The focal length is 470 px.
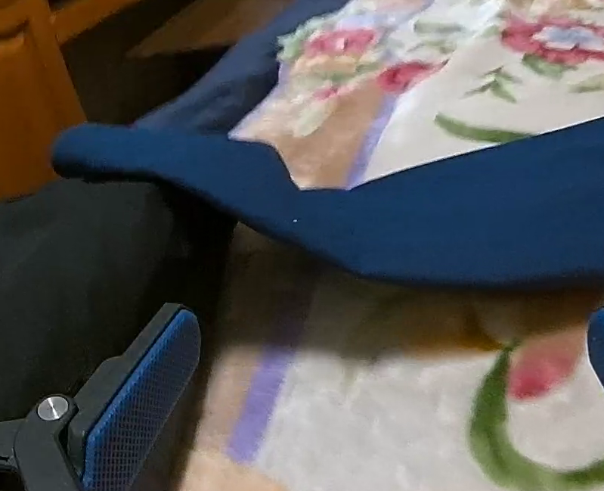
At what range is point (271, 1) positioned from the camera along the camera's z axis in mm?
1091

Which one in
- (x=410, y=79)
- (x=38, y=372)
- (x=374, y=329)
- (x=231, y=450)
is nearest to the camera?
(x=38, y=372)

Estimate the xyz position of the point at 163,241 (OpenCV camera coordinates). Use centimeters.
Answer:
(-6.0, 0.0, 19.6)

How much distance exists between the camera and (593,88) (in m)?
0.356

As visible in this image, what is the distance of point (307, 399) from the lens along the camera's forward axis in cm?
21.2

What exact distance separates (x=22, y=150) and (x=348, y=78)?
729mm

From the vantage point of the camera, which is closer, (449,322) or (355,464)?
(355,464)

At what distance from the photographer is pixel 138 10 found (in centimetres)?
108.6

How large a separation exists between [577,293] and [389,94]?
0.909ft

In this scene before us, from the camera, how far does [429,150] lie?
0.336 m

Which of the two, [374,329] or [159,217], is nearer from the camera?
[159,217]

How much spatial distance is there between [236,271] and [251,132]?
180mm

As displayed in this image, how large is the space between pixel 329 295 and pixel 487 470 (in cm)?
12.8

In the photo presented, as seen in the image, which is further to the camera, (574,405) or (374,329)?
(374,329)

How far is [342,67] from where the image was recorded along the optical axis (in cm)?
50.5

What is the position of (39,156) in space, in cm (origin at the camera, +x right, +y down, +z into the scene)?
(-56.8, -16.2, 87.3)

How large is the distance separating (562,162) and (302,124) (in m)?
0.232

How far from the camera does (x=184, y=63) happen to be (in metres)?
1.032

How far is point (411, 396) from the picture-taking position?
200 millimetres

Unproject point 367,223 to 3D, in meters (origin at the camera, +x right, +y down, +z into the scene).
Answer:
(0.034, -0.011, 0.244)

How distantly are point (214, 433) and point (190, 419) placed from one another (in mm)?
15

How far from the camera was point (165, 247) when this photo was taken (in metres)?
0.196

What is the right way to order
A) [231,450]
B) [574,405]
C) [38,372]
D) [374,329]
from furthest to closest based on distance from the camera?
[374,329] → [231,450] → [574,405] → [38,372]
